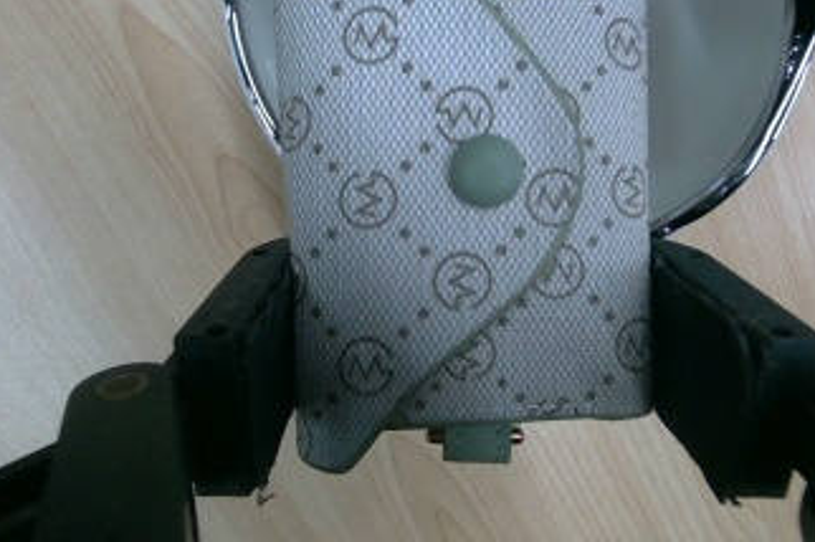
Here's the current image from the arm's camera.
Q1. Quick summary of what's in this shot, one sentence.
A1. Two black gripper fingers hold a flat patterned case with a round green snap above a shiny-rimmed round dish on a light wood surface.

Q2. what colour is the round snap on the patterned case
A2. Muted green

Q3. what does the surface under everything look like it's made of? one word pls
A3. Wood

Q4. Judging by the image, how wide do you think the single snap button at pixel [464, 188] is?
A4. 0.4 inches

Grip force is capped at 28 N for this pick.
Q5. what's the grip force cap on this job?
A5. 28 N

